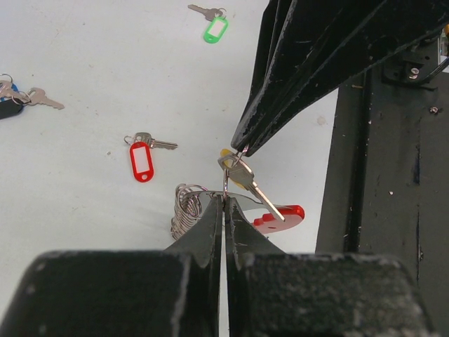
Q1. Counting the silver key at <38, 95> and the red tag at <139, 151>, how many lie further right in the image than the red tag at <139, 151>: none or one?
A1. none

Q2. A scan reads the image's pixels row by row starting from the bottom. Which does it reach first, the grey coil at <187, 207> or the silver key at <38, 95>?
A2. the grey coil

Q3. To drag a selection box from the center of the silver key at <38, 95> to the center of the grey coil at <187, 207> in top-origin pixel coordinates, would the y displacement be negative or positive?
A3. positive

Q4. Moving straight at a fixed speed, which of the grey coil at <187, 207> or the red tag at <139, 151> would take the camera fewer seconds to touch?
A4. the grey coil

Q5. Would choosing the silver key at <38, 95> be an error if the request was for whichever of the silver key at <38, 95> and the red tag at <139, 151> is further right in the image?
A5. yes

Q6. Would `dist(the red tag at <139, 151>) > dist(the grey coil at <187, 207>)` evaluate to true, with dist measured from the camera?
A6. yes

